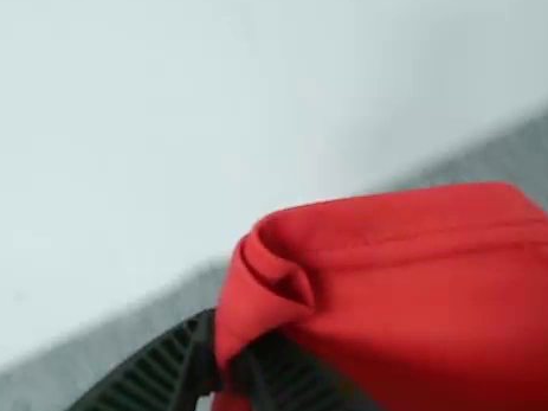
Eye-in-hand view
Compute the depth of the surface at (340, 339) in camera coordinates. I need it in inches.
roughly 5.6 inches
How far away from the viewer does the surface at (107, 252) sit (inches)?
roughly 15.9 inches
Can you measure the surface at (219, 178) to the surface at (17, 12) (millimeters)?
roughly 158 millimeters
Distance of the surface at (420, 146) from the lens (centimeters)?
roughly 39.9 centimeters
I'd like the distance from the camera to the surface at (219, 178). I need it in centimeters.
roughly 37.8 centimeters
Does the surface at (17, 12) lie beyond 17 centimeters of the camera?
yes
